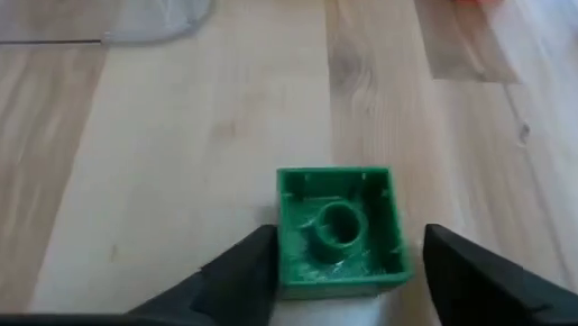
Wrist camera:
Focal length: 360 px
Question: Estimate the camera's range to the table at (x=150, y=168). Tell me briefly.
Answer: The camera is separated from the table at (x=150, y=168) by 12.6 cm.

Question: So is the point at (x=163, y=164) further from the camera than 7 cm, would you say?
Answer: yes

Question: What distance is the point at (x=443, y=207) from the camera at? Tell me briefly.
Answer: In this image, the depth of the point at (x=443, y=207) is roughly 12.3 cm.

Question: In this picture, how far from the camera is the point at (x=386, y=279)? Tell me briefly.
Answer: From where the picture was taken, the point at (x=386, y=279) is about 8.7 cm away.

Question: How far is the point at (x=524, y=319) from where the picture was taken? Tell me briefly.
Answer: The depth of the point at (x=524, y=319) is 5.8 cm.

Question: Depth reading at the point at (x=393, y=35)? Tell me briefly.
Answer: Seen from the camera, the point at (x=393, y=35) lies at a depth of 16.4 cm.

